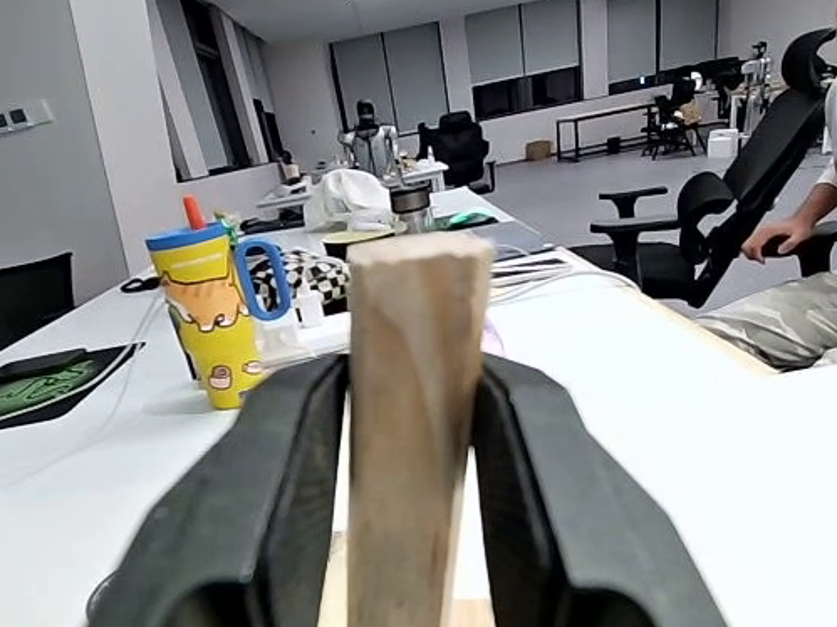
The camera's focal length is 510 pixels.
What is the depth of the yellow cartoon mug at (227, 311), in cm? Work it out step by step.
Physical size ≈ 13.2 cm
Opposite edges: (176, 328), (289, 291)
Size in pixels = √((289 − 176)² + (328 − 291)²) = 119 px
Distance from the camera = focal length × physical size / size in pixels = 510 × 13.2 / 119 = 56.6 cm
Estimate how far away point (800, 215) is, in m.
1.12
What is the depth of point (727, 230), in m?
1.48
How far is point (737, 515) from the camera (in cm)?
31.9
